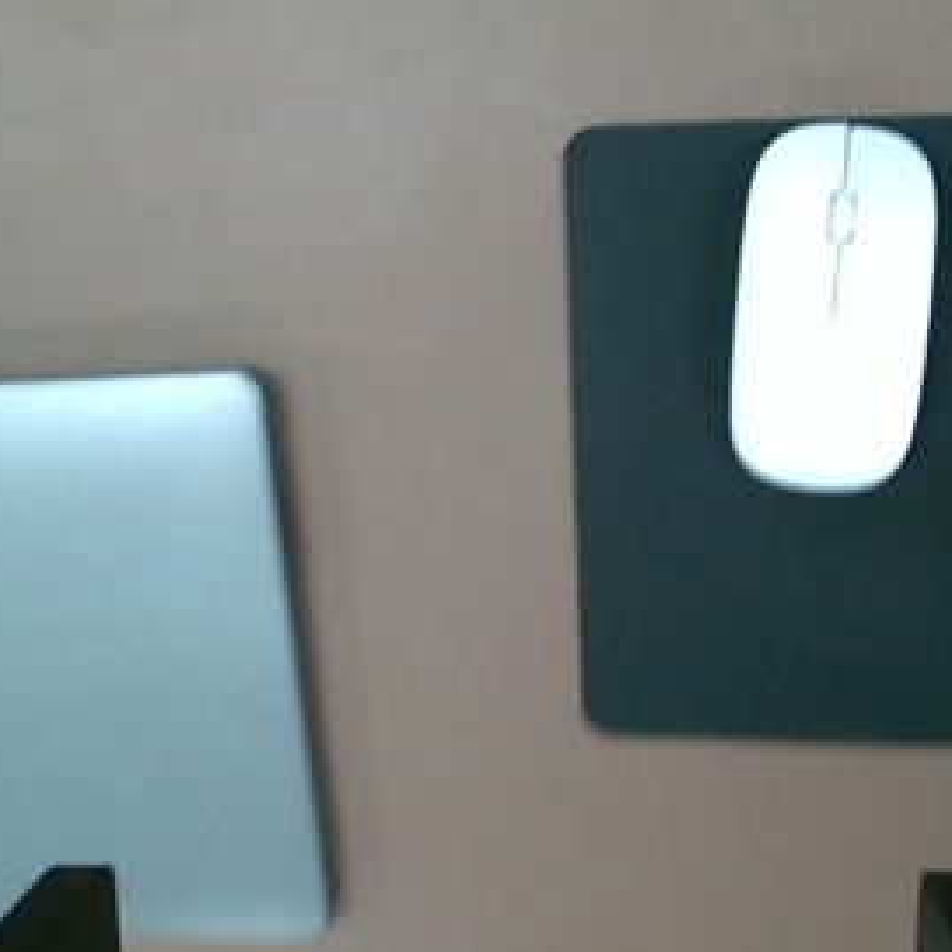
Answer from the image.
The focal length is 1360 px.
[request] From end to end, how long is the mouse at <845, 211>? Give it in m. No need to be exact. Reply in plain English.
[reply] Measured end to end, the mouse at <845, 211> is approximately 0.11m.
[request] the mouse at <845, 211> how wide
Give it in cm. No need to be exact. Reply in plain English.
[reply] In reality, the mouse at <845, 211> is 6cm wide.
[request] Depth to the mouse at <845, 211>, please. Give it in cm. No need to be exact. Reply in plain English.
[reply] Relative to the camera, the mouse at <845, 211> sits at a depth of 40cm.
